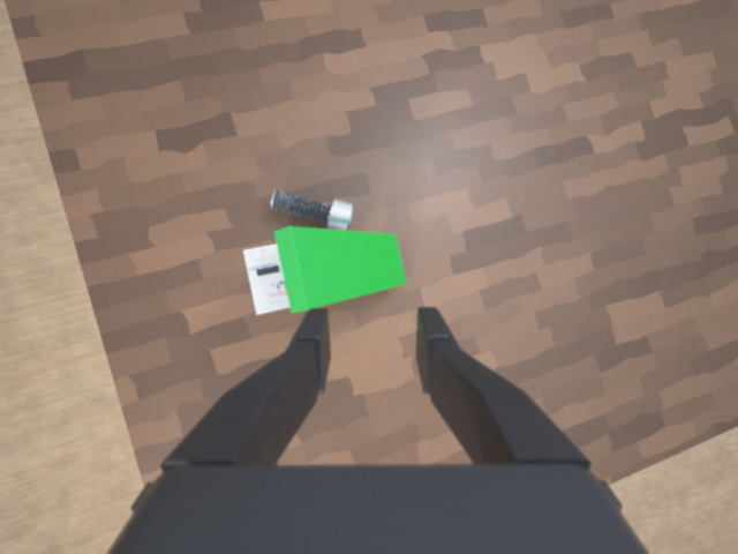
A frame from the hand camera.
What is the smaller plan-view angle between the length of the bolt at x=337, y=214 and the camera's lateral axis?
approx. 13°
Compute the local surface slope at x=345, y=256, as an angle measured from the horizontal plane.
approx. 52°
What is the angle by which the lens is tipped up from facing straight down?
approx. 9°
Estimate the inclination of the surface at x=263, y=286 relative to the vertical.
approx. 90°
